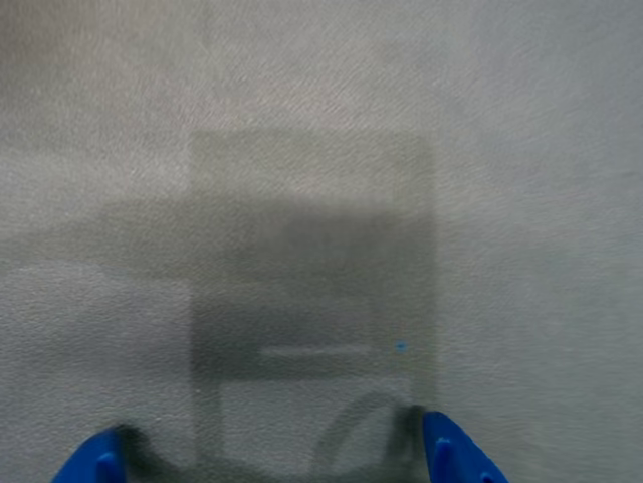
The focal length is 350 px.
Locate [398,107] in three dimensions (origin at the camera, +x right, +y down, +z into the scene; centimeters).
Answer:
(2.1, -3.7, 9.4)

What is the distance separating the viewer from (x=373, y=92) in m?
0.09

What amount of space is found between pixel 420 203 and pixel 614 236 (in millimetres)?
58

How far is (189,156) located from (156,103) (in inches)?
0.61

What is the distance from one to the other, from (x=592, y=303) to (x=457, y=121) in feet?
0.21

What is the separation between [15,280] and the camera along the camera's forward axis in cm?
8.5

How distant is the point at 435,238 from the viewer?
0.09 m

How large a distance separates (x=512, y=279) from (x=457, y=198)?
0.03 metres

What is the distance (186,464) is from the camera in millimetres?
87

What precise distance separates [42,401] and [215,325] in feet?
0.15

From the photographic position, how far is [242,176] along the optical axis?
0.295 ft

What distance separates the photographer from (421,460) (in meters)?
0.09

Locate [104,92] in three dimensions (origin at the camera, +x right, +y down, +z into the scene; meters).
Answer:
(-0.054, -0.038, 0.087)

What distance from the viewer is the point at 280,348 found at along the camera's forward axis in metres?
0.09

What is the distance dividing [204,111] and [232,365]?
6.5 centimetres

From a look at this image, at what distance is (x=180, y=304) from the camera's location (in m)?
0.09

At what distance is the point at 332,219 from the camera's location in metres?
0.09

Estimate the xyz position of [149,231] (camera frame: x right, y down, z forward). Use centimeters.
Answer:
(-4.3, -0.4, 8.7)
